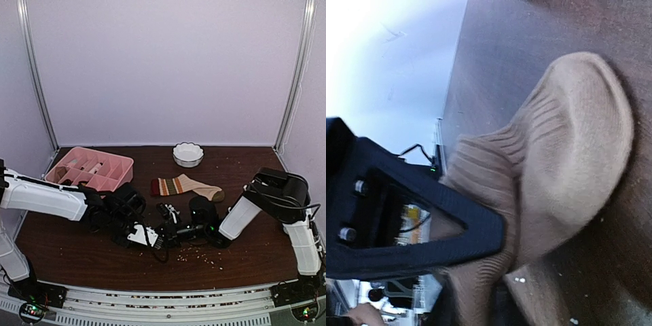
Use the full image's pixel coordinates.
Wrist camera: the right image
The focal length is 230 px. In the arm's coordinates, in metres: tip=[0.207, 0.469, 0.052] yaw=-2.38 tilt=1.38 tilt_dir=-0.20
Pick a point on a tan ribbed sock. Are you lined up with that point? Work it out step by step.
Tan ribbed sock: pixel (570, 150)
Where the gripper would land, going straight down: (475, 284)
Error right in the image ≈ 0.048 m
Error up in the image ≈ 0.044 m
Image right, in the arm's axes = (cos(yaw), sin(yaw)) = (cos(-2.38), sin(-2.38)) = (-0.724, -0.690)
Image up, in the arm's axes = (-sin(yaw), cos(yaw)) = (0.690, -0.724)
Move = error right * image right + error up * image up = 0.048 * (-0.724, -0.690) + 0.044 * (0.690, -0.724) = (-0.004, -0.065) m
New position = tip + move = (0.207, 0.469) + (-0.004, -0.065) = (0.203, 0.404) m
Length of the move = sqrt((-0.004)^2 + (-0.065)^2) = 0.065 m
Lined up (within 0.02 m)? 0.065 >= 0.02, so no
